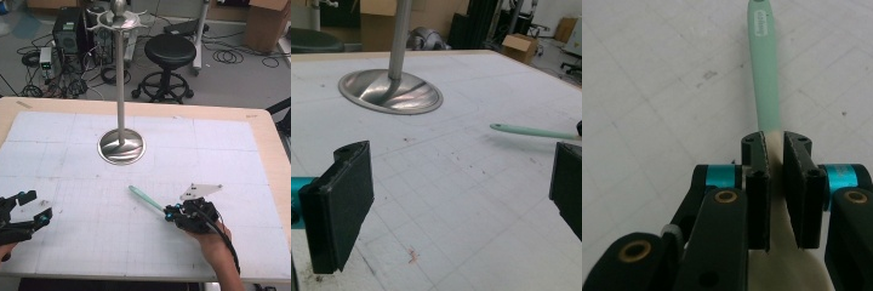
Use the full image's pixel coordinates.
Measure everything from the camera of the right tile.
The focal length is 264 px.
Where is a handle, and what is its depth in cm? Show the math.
Position in the image: (765, 78)
Opposite edges: (752, 66), (776, 64)
Span in pixels = sqrt((776 - 752)**2 + (66 - 64)**2) = 24 px
Actual span ~ 1.4 cm
Distance = focal length * actual span / span in pixels = 264 * 1.4 / 24 = 15.4 cm
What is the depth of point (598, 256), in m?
0.118
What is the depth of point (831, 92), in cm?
14.4
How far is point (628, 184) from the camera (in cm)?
13.3
